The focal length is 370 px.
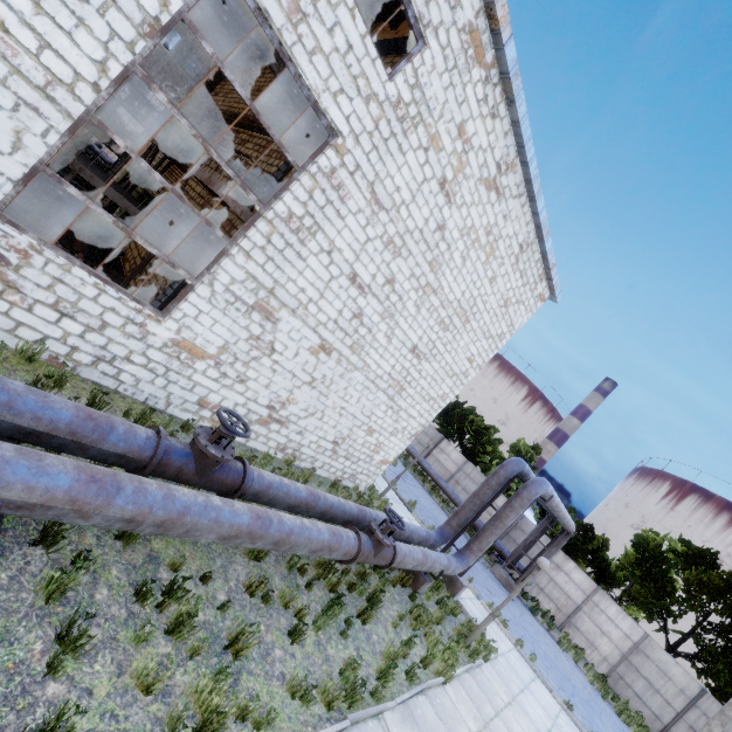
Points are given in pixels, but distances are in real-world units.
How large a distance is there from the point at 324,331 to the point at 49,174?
5942mm

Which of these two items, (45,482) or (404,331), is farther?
(404,331)

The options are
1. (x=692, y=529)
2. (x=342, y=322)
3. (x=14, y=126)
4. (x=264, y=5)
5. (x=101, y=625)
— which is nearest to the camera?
(x=101, y=625)

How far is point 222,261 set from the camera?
7.56 m

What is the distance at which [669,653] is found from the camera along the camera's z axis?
2226 centimetres

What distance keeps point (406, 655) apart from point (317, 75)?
11.6 metres

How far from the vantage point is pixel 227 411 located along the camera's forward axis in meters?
5.96

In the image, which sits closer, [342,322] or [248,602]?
[248,602]

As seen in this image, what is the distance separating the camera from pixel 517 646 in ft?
46.7

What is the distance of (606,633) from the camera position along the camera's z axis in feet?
73.5

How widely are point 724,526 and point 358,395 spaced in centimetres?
8854

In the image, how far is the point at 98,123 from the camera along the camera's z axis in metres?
5.66

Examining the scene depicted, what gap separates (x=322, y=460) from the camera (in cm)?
1271

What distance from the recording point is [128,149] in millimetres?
5994

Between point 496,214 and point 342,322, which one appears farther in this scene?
point 496,214

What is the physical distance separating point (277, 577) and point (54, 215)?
44.0ft

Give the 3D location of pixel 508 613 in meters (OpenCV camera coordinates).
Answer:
(6.62, 11.52, 17.52)

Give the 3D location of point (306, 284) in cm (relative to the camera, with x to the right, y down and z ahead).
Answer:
(-140, -193, 886)

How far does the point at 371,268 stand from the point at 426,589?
33.4 feet

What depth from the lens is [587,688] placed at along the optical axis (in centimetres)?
1764

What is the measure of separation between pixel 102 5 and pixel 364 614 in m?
11.0

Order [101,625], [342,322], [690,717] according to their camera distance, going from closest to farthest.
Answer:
[101,625] < [342,322] < [690,717]

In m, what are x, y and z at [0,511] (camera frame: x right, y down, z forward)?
(-3.22, 1.28, 3.32)
